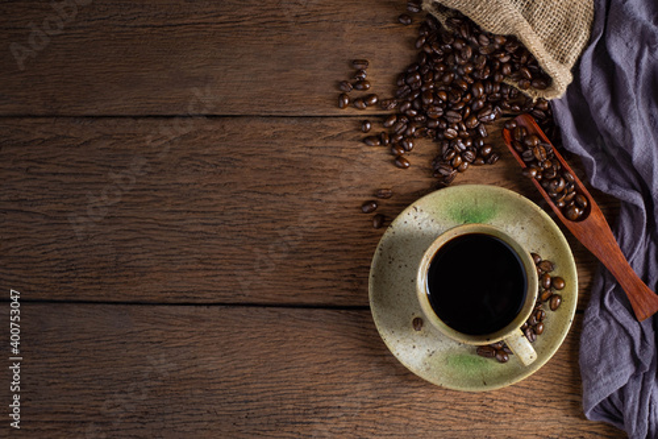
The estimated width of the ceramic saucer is 154 millimetres.
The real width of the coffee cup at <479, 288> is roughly 85 millimetres.
